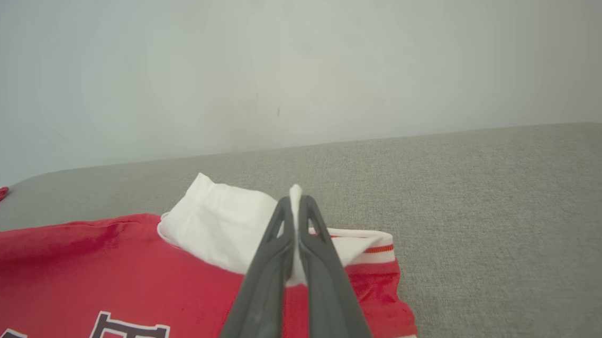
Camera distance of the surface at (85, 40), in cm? 50.7cm from the camera.
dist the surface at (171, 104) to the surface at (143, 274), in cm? Around 42.1cm, point to point.
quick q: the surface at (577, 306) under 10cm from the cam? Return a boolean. False
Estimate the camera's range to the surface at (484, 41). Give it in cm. It's 38.0cm away.
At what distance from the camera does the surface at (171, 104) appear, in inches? Looks like 21.2in.
